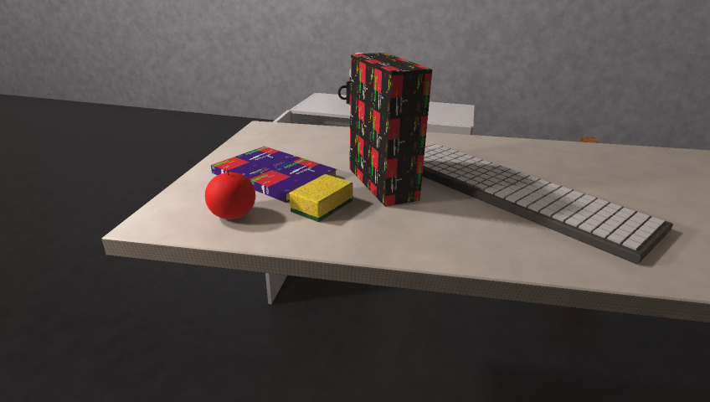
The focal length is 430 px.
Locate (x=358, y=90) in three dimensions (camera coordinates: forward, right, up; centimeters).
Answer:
(70.9, 0.6, 18.1)

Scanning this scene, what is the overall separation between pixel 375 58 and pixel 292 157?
247 millimetres

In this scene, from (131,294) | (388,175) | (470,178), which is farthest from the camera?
(131,294)

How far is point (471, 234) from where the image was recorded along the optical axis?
24.06 inches

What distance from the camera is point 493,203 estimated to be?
27.02 inches

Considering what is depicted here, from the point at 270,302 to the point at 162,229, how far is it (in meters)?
1.157

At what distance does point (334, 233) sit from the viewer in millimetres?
607

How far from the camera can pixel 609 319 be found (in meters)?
1.669

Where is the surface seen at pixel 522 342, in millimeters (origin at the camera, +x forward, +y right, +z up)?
(1553, 597, -507)

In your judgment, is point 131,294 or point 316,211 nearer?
point 316,211

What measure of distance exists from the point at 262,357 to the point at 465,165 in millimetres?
1041

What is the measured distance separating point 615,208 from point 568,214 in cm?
8.2

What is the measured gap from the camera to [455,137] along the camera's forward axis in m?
0.986

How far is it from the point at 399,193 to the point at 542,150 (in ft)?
1.372

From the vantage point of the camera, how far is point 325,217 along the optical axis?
64.2cm

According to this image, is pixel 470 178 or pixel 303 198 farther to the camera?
pixel 470 178

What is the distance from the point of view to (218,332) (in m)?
1.575

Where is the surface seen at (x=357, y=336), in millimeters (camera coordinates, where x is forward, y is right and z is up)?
(1569, 8, -488)

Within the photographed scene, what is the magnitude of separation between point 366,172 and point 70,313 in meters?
1.507

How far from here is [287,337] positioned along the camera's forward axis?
155.5 cm

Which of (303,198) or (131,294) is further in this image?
(131,294)

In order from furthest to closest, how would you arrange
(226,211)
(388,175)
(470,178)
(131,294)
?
1. (131,294)
2. (470,178)
3. (388,175)
4. (226,211)

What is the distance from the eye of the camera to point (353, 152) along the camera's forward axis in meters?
0.776
